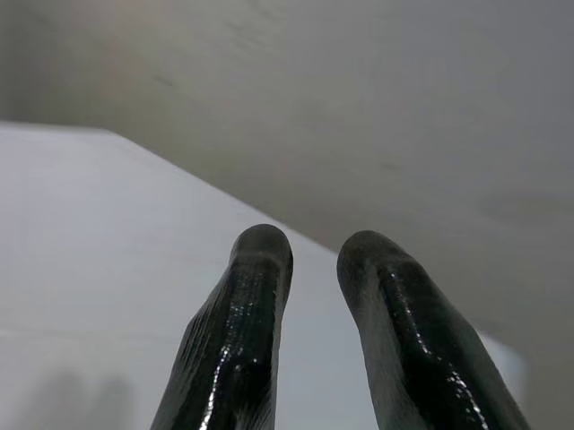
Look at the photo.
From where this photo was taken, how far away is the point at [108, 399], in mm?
That's 213 mm.
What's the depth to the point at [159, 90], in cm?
Around 86.3 cm.
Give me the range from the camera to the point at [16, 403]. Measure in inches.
Roughly 7.7 in from the viewpoint.
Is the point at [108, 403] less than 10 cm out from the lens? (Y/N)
N
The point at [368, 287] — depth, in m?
0.079 m from the camera.
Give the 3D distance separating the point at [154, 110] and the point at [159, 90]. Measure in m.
About 0.049 m.
